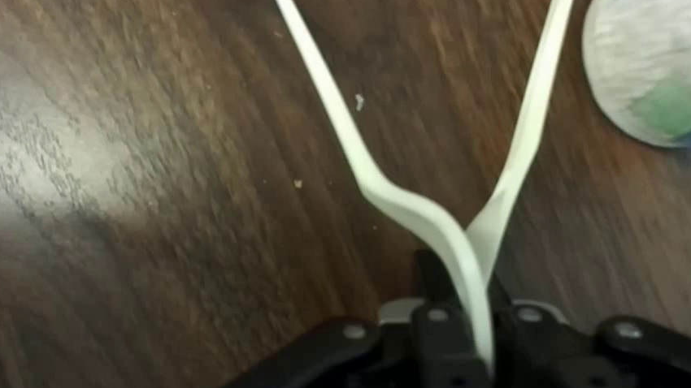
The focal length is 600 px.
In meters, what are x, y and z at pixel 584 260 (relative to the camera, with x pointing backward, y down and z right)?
(-0.178, 0.020, 0.072)

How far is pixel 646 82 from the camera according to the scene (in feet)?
0.508

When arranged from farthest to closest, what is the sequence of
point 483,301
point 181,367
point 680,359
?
point 181,367 → point 483,301 → point 680,359

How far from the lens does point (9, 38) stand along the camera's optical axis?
16.5 cm

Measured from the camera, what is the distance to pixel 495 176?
6.95 inches

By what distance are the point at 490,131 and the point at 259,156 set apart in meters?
0.068

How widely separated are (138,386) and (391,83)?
0.111 m

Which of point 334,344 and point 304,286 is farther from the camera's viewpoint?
point 304,286

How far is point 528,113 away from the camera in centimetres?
17.8

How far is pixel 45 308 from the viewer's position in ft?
0.529

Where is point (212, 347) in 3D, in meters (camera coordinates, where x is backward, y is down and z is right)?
(-0.165, 0.043, -0.037)

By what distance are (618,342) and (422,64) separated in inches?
3.75

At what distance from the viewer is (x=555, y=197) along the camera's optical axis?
7.01 inches

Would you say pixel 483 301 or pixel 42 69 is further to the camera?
pixel 42 69

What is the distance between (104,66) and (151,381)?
8.9 centimetres

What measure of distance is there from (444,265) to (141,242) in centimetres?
8.3

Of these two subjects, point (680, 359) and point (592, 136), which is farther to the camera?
point (592, 136)

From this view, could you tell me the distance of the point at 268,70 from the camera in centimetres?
17.1

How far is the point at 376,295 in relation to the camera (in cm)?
17.1

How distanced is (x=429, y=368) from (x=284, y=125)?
0.092 meters

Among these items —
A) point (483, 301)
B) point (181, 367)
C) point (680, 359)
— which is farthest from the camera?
point (181, 367)

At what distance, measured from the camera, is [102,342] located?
162mm

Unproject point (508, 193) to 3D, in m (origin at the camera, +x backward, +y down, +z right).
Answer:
(-0.171, 0.000, 0.047)
